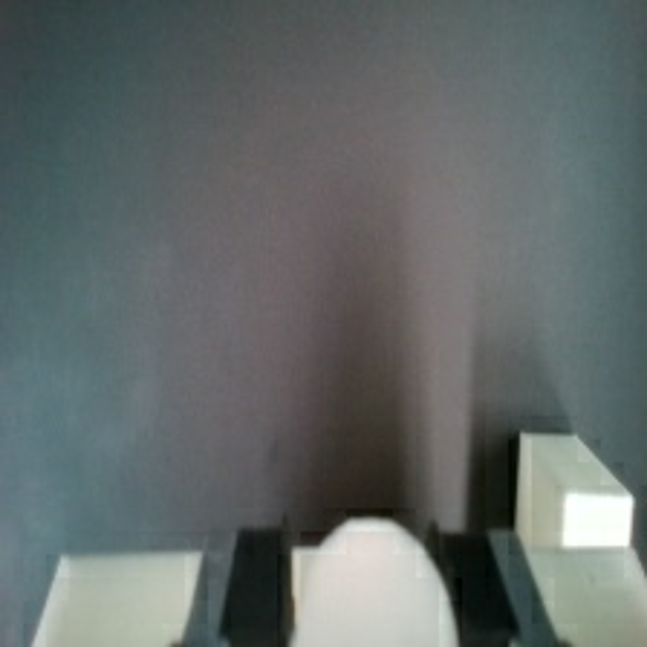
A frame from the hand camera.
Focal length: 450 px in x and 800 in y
Please give distance of the spot at pixel [478, 272] from the spot at pixel [171, 238]. [centimetres] 10
Give an estimate of the distance between the spot at pixel [258, 376] and the spot at pixel [333, 402]. [centimetres] 3
Give me the depth of the spot at pixel [437, 90]. [centimetres] 15
Guess how far the spot at pixel [171, 238] is from the lens. [centimetres] 15
Range to the spot at pixel [174, 371], in centimetres? 15
From where this photo was taken, how far away is the spot at pixel [258, 376], in centimetres? 15
Report the depth value at the spot at pixel [333, 402]. [centimetres] 16
How far is the spot at pixel [478, 272] from where the picture was taken, in centimetres? 15
